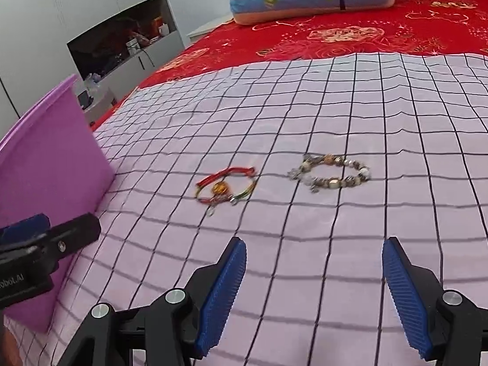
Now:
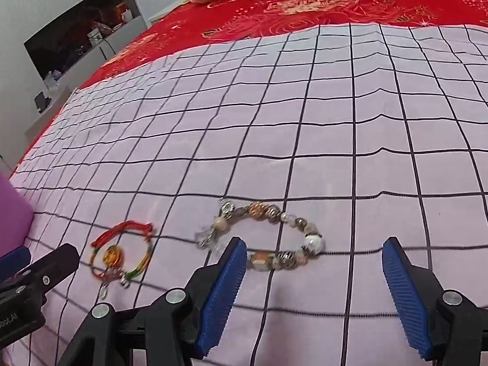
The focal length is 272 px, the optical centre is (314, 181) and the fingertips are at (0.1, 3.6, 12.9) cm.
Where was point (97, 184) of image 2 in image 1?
[194, 149]
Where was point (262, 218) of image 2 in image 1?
[331, 164]
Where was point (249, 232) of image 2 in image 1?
[324, 172]
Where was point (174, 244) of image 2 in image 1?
[272, 178]
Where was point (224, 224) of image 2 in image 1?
[308, 166]
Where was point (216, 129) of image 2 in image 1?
[292, 117]
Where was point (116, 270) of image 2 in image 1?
[225, 195]
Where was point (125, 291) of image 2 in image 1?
[233, 207]
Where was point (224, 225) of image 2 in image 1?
[308, 167]
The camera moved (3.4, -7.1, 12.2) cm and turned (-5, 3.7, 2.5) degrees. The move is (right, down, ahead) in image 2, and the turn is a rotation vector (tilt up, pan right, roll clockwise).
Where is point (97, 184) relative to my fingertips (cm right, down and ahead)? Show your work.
Match in image 1: (194, 149)
Lens distortion: too large to triangulate
Depth by eye ≈ 22.0 cm
Right of the camera ≈ -23.1 cm
Down from the camera ≈ 0.4 cm
From the fingertips = (right, down, depth) - fingertips = (-23.1, 0.4, 22.0) - (0.1, 3.6, 12.9) = (-23.2, -3.2, 9.1) cm
Would the fingertips close on that exact spot? no
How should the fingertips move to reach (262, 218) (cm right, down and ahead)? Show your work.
Match in image 1: (331, 164)
Lens distortion: small
With the camera's turn undone = (331, 164) rotated by (5, -3.7, -2.5) degrees = (312, 140)
Parallax in y = 140 - 218 = -78 px
Pixels from centre = 140 - 181 = -41 px
Depth = (focal length · move down - pixels from centre · move ahead) / parallax = (272 · (-7.1) - (-41) · 12.2) / (-78) = (-1931.2 - (-500.2)) / (-78) = -1431 / (-78) = 18.3 cm
Right of the camera ≈ -3.6 cm
Down from the camera ≈ 2.6 cm
From the fingertips = (right, down, depth) - fingertips = (-3.6, 2.6, 18.3) - (0.1, 3.6, 12.9) = (-3.7, -1.0, 5.4) cm
Would the fingertips close on that exact spot? no
